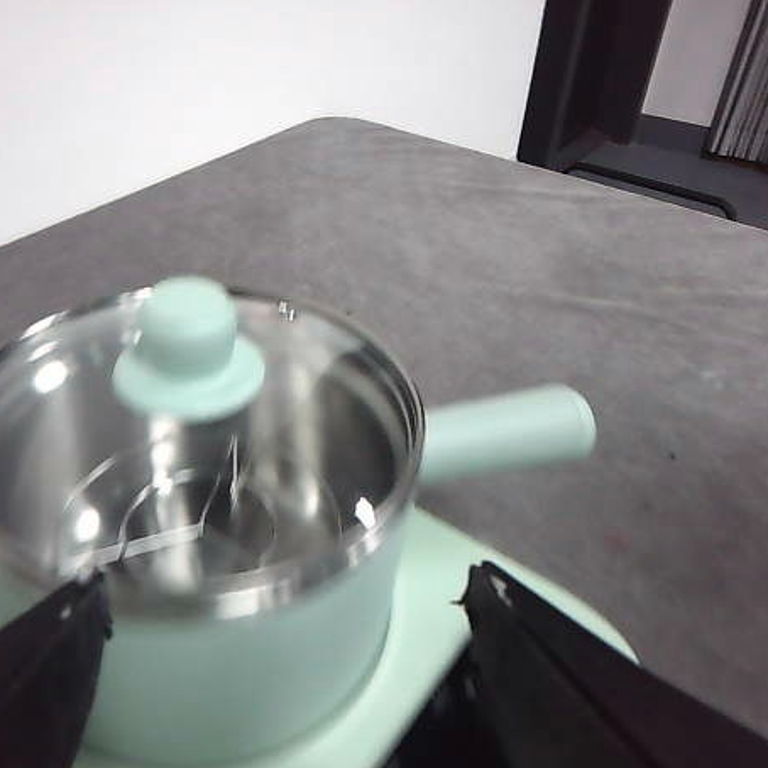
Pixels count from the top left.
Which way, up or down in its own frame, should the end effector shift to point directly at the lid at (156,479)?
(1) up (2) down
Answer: 2
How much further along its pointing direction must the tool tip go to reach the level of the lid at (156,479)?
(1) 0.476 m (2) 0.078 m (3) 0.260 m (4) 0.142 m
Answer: 4
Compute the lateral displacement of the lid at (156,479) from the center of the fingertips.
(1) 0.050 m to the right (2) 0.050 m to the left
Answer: 2
